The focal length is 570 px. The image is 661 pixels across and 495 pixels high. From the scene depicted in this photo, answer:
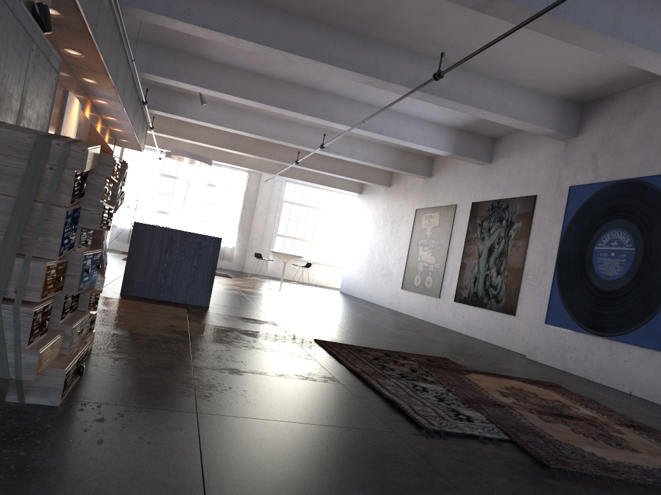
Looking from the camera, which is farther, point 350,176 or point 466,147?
point 350,176

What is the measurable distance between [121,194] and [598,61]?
5.99 meters

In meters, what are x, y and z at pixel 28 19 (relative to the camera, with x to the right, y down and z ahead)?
(-2.16, -1.59, 3.78)

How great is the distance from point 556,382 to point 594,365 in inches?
45.6

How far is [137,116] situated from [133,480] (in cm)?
1031

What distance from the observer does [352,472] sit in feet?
8.14

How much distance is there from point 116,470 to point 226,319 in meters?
4.83

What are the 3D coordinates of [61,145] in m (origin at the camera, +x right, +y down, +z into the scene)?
(-1.37, -0.53, 2.68)

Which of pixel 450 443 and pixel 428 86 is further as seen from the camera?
pixel 428 86

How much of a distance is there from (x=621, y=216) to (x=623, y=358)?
1843 millimetres

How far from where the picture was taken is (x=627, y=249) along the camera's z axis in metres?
7.30

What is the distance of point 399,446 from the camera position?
2996mm

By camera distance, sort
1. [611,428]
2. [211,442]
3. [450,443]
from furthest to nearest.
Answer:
[611,428] > [450,443] > [211,442]

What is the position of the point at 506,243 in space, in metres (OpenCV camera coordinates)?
(2.77, -0.31, 10.45)

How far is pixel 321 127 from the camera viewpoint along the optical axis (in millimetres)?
13307

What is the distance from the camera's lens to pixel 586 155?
8.42m

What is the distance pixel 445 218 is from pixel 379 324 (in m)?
4.07

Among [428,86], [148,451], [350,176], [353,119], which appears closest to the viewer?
[148,451]

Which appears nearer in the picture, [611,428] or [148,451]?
[148,451]

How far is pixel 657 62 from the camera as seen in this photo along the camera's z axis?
574 centimetres

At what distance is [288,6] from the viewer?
23.5 ft

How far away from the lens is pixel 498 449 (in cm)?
329

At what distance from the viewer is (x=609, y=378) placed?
7.21 meters
